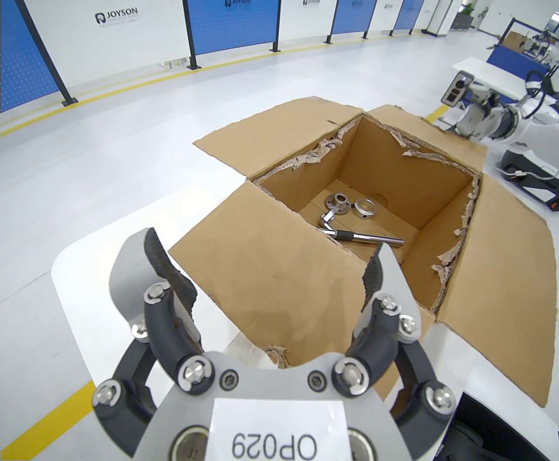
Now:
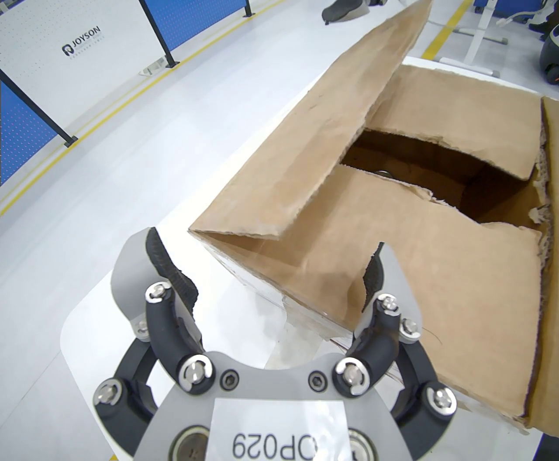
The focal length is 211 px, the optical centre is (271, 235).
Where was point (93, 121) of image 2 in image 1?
[99, 91]
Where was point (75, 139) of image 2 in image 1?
[75, 101]
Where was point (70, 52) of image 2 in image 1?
[101, 21]
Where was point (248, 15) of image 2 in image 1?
[274, 50]
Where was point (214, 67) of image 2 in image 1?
[232, 83]
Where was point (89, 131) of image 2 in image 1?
[92, 99]
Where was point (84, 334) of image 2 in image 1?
[82, 265]
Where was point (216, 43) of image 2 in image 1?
[239, 64]
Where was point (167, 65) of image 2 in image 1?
[188, 66]
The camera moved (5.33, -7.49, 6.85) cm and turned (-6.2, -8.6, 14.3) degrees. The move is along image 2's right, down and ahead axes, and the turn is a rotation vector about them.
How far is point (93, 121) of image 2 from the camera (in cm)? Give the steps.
Match in image 1: (99, 91)
Lens distortion: too large to triangulate
Estimated depth ≈ 208.9 cm
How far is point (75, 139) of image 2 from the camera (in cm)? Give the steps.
Match in image 1: (75, 101)
Lens distortion: too large to triangulate
Estimated depth ≈ 197.7 cm
